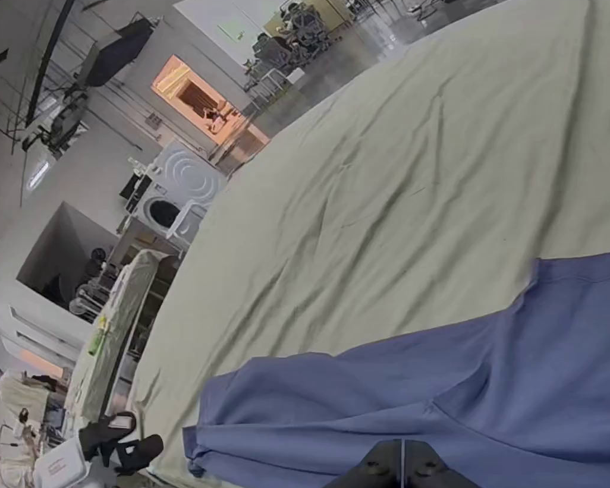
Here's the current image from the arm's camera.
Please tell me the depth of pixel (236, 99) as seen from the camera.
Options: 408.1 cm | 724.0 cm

724.0 cm

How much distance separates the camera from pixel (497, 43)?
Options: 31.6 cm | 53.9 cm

53.9 cm

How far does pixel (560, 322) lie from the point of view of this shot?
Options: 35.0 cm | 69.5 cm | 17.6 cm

17.6 cm

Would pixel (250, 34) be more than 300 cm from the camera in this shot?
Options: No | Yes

Yes

